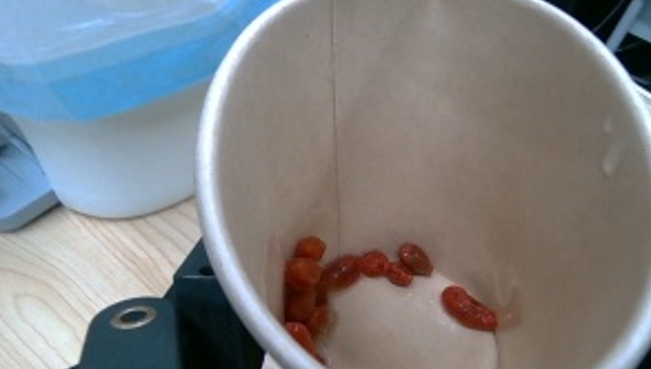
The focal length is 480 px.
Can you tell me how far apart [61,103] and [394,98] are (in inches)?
5.63

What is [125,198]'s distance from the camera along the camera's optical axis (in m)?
0.273

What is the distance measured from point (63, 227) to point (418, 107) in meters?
0.240

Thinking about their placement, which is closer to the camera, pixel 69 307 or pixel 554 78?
pixel 554 78

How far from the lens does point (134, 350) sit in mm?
63

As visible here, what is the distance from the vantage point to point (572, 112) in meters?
0.086

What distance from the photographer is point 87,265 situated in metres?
0.265

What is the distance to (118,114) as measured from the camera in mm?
228

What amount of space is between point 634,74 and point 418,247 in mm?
2137

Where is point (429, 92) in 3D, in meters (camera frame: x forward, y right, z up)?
(0.112, 0.024, 0.021)

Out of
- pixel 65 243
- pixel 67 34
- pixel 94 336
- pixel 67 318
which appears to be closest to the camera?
pixel 94 336

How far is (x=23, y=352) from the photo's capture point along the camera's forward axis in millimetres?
228

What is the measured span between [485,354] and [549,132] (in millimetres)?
66

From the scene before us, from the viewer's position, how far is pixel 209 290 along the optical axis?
7.4 centimetres

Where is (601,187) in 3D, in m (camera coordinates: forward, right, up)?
(0.081, 0.048, -0.001)

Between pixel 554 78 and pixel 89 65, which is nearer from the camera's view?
pixel 554 78

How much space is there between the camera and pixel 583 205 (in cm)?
8.5

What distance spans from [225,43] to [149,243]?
0.428 ft

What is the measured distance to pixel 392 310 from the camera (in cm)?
14.3

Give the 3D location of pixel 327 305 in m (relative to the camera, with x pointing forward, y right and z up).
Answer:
(0.145, 0.001, -0.037)

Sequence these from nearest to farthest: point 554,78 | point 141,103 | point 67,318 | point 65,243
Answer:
point 554,78
point 141,103
point 67,318
point 65,243

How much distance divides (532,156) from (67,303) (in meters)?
0.238
